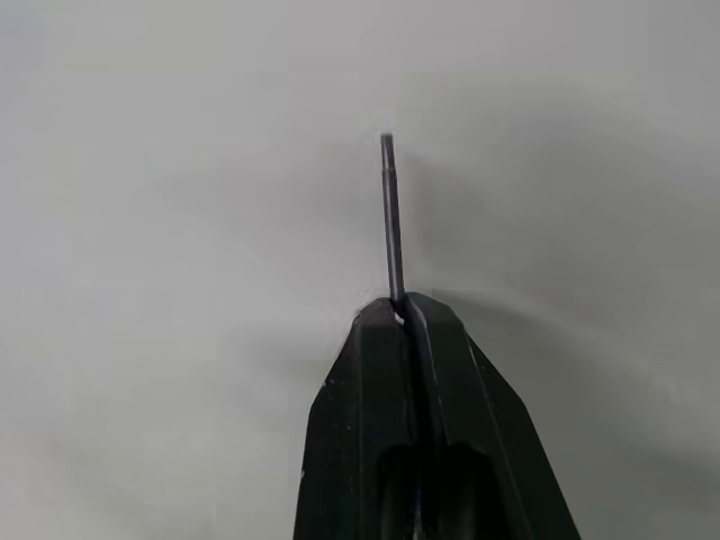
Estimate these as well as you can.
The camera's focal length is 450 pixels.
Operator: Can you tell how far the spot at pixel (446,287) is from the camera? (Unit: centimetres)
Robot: 10.7
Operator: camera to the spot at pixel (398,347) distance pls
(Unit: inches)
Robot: 2.8
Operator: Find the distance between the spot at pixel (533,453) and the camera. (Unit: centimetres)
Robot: 5.9
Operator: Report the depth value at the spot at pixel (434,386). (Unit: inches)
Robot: 2.5
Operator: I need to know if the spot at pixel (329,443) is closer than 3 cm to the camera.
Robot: No.
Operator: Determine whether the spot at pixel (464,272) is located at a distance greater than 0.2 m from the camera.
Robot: No.
